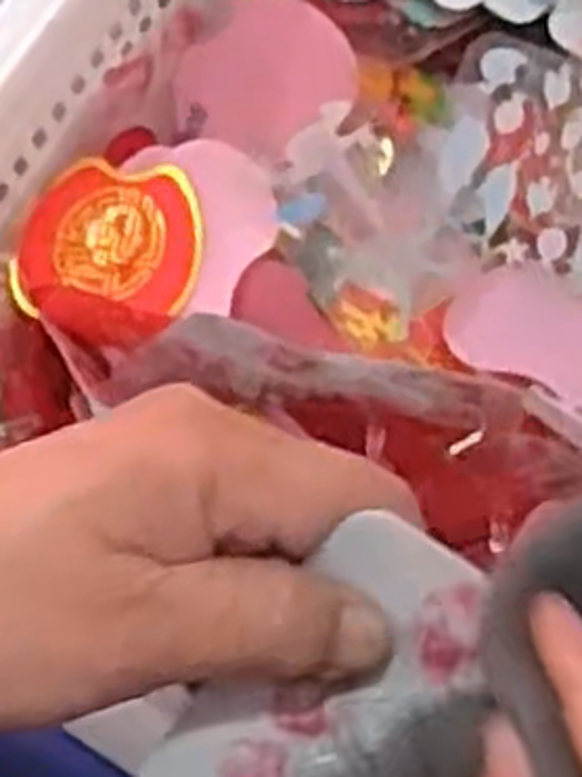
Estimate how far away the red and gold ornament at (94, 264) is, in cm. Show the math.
Edges: (8, 264), (202, 264)
Actual size ≈ 6.1 cm
Apparent size = 202 - 8 = 194 px
Focal length ≈ 1510 px
Depth = focal length × actual size / apparent size = 1510 × 6.1 / 194 = 47.5 cm
